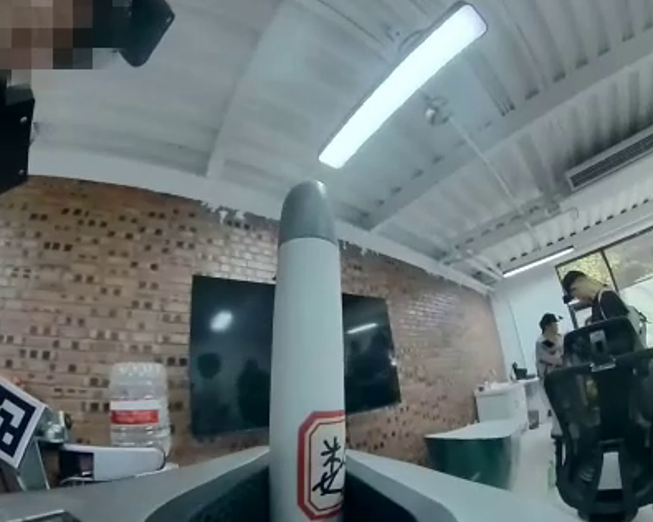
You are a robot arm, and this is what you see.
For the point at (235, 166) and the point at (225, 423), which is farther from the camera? The point at (235, 166) is more distant.
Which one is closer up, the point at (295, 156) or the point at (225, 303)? The point at (225, 303) is nearer the lens.
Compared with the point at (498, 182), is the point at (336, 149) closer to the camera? yes
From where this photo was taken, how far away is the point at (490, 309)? 5.00 m from the camera.
